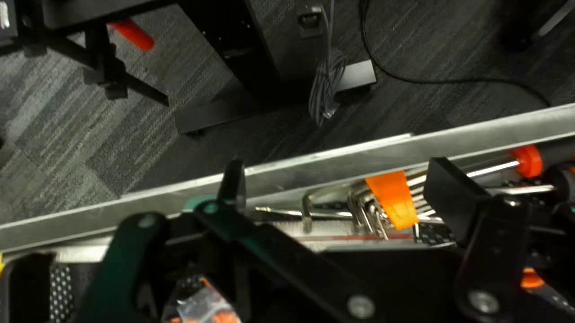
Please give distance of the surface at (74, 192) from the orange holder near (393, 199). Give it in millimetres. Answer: ~1311 millimetres
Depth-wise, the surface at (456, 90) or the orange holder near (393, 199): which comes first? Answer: the orange holder near (393, 199)
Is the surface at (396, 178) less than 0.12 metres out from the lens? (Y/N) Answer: N
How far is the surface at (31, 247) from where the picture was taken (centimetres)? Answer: ~24.1 centimetres
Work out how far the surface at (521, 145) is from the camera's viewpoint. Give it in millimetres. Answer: ~193 millimetres
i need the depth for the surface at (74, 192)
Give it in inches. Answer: ~47.3 inches
